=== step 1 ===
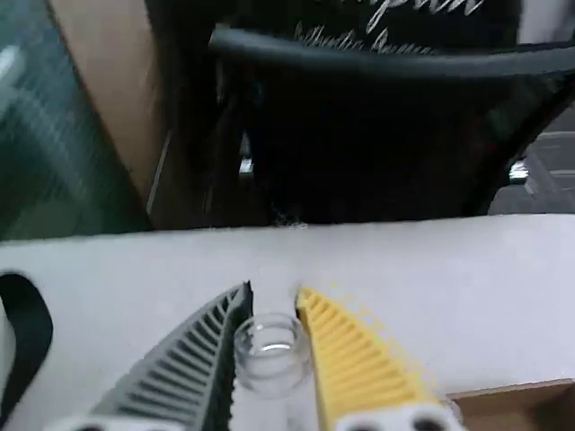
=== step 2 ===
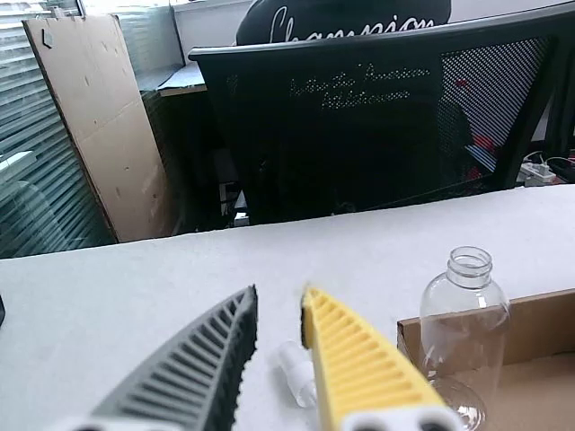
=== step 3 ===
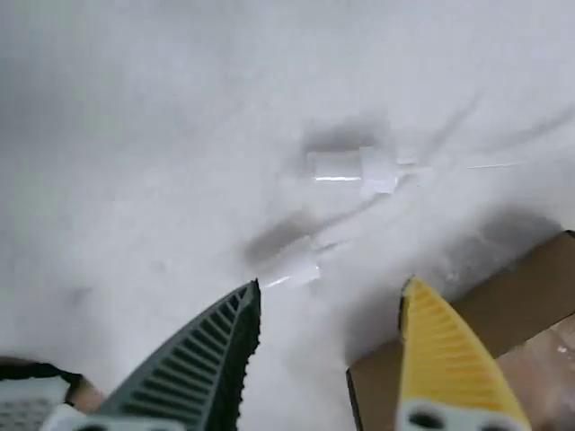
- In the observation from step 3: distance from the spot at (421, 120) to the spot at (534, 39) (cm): 6.1
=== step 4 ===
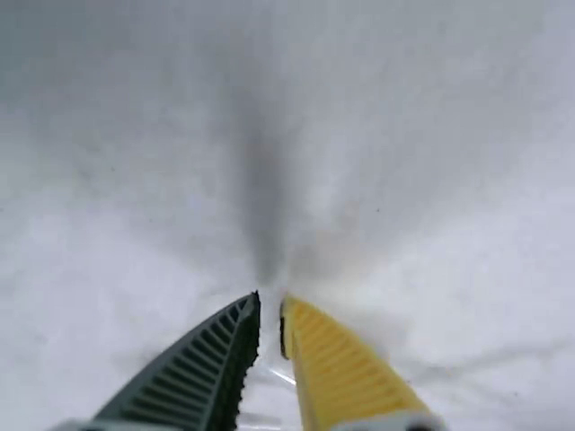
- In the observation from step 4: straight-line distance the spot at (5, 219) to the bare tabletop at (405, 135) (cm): 12.9
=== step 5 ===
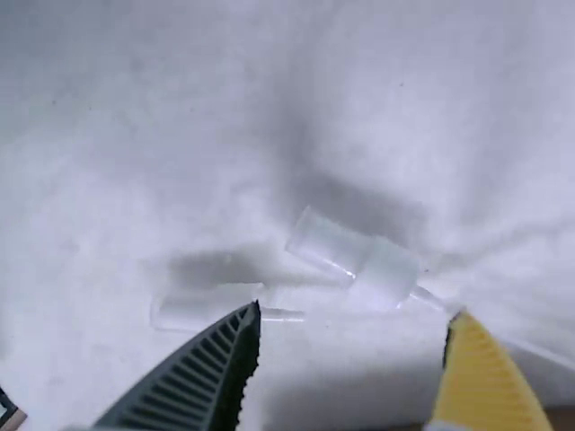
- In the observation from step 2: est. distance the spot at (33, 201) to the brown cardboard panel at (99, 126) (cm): 26.3
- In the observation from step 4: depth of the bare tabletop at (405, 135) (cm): 10.0
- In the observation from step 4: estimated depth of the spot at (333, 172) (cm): 10.8
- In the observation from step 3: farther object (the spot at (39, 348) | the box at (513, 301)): spot at (39, 348)
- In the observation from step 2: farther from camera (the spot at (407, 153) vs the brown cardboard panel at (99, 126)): brown cardboard panel at (99, 126)
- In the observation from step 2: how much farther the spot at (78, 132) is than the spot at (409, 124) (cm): 44.9
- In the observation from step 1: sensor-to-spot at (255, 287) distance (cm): 45.7
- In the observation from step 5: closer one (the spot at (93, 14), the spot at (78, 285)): spot at (93, 14)
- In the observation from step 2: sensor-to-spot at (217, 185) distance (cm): 206.2
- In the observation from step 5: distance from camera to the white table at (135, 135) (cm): 14.5
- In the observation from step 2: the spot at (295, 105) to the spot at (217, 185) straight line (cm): 155.9
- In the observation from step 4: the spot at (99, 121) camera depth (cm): 11.1
